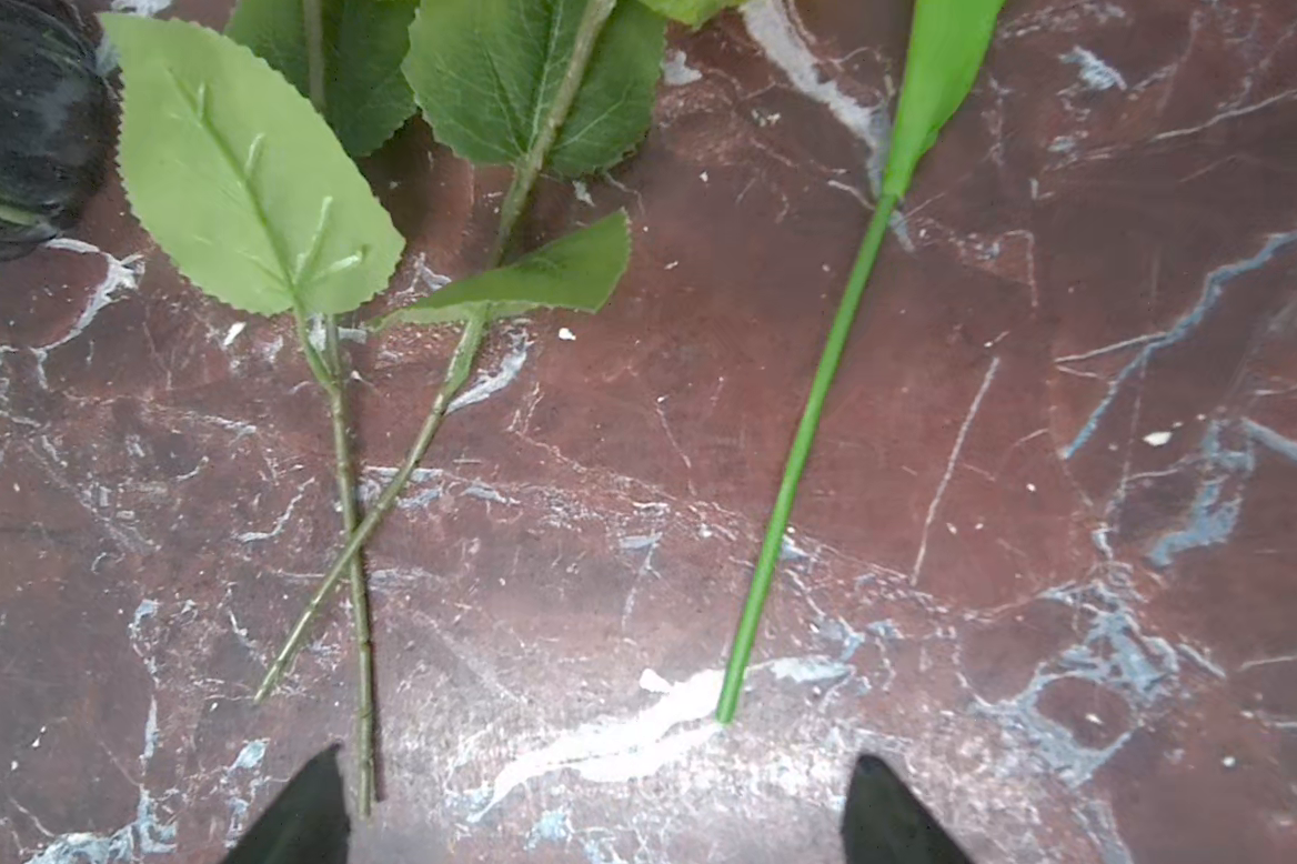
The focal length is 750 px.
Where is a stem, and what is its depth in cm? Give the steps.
Position in the image: (884, 208)
Opposite edges: (718, 720), (887, 190)
Span in pixels = sqrt((887 - 718)^2 + (720 - 190)^2) = 556 px
Physical span ≈ 14.8 cm
Depth = focal length * physical span / span in pixels = 750 * 14.8 / 556 = 20.0 cm
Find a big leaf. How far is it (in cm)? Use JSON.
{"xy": [513, 282], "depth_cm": 20.5}
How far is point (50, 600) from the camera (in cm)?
29.2
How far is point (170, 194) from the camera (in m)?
0.212
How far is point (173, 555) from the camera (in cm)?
27.5
